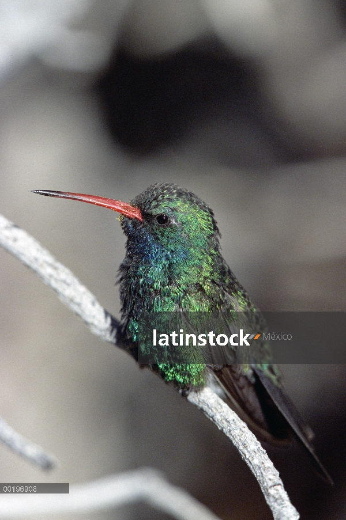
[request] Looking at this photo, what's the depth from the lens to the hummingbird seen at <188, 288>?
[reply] Around 113 mm.
